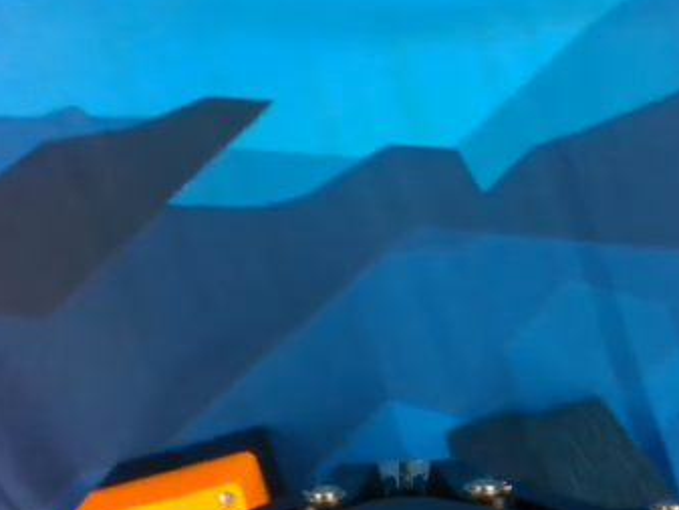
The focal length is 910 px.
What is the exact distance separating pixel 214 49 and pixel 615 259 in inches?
8.16

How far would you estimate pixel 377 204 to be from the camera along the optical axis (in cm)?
42.2

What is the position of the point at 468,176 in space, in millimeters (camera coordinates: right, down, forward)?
(59, -36, 415)

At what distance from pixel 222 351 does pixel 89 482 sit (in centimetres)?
9.6

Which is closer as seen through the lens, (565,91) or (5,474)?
(565,91)

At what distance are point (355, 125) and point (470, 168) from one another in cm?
5.6

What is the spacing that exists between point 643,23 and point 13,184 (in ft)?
0.975

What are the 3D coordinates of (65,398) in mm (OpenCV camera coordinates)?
(-132, 69, 457)

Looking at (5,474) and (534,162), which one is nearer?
(534,162)

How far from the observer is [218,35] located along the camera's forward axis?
413mm

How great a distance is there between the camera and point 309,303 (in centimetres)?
43.6

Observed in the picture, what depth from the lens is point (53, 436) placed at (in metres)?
0.462

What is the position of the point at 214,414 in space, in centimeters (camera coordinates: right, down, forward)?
(-6.0, 7.7, 45.2)

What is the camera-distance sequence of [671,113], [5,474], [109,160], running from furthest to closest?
[5,474] > [109,160] > [671,113]

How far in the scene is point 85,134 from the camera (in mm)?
430

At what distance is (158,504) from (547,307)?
193mm

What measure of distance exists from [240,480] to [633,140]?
9.03 inches

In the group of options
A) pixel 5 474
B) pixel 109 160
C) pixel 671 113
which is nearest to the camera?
pixel 671 113

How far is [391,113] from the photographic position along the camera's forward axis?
1.354 ft

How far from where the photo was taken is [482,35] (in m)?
0.400

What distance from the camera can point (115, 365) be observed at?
45.1 centimetres

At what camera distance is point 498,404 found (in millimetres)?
436

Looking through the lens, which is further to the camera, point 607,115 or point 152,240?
point 152,240
